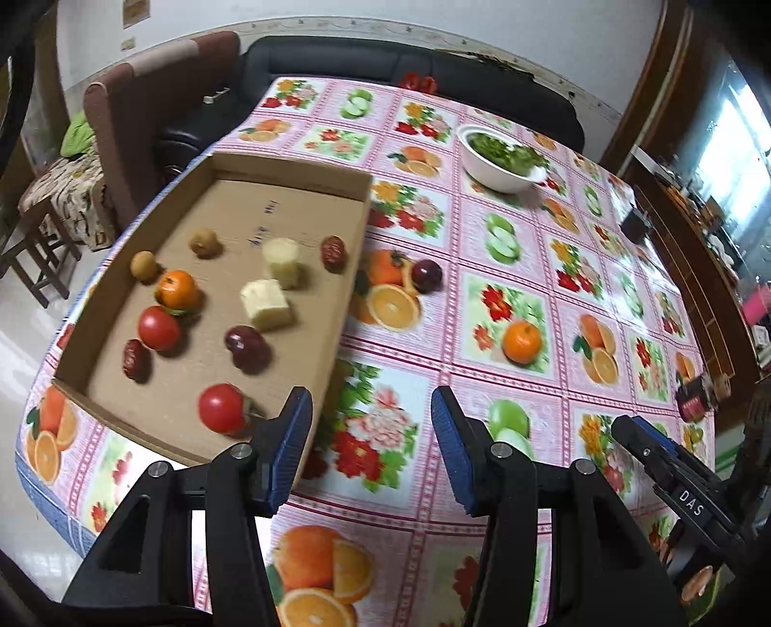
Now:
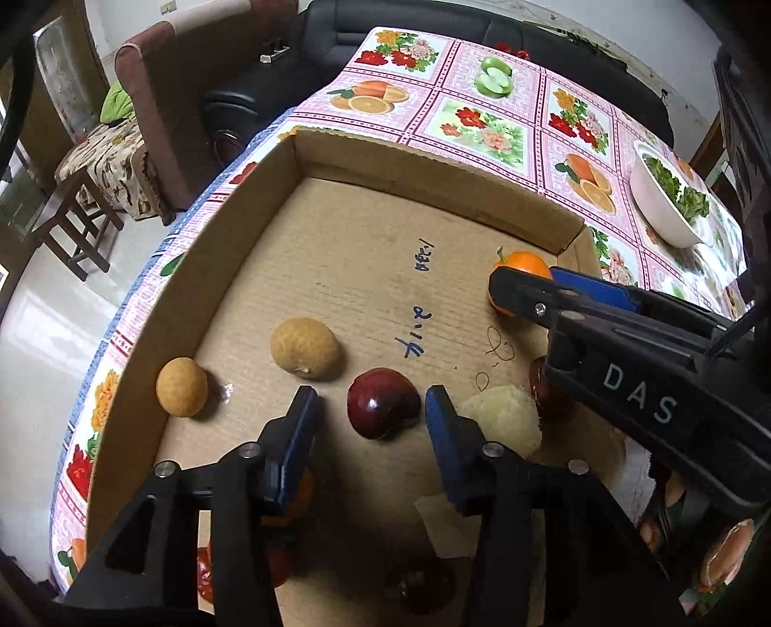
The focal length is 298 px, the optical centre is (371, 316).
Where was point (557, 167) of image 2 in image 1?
[389, 156]
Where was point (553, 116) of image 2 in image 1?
[400, 123]
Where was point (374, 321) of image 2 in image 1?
[239, 234]
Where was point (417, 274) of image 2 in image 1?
[265, 215]
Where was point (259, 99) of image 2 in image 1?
[201, 137]
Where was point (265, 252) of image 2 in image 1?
[192, 214]
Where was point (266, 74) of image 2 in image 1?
[210, 115]
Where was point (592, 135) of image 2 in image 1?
[435, 130]
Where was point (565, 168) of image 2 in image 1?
[398, 155]
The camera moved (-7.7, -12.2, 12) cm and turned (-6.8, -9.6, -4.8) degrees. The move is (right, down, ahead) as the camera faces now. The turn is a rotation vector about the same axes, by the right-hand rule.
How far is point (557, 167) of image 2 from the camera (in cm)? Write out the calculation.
In image 1: (389, 156)
Lens distortion: too large to triangulate
Depth by eye ≈ 22.7 cm
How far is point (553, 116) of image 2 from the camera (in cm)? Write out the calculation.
In image 1: (400, 123)
Lens distortion: too large to triangulate
Depth by eye ≈ 24.9 cm
